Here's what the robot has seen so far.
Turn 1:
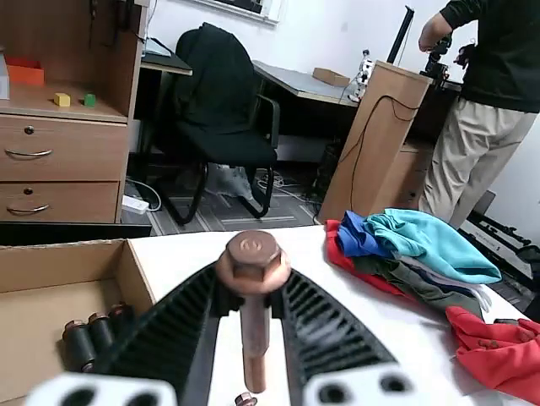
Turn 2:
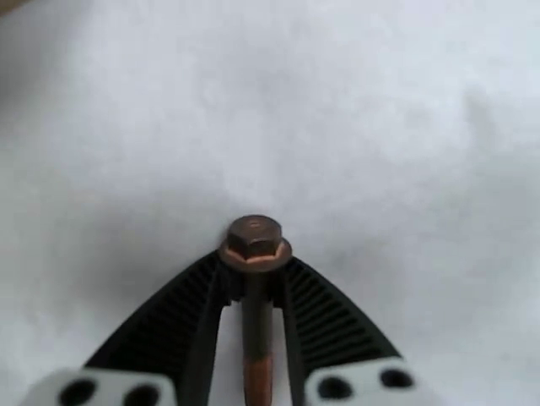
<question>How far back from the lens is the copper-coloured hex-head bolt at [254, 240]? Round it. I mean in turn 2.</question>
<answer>0.1 m</answer>
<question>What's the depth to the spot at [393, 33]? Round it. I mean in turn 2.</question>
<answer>0.1 m</answer>
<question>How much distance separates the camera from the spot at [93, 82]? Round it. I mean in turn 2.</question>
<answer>0.1 m</answer>
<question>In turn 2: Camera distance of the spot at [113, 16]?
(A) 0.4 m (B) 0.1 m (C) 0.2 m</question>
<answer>(B)</answer>
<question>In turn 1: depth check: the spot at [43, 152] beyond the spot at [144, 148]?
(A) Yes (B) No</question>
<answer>(B)</answer>
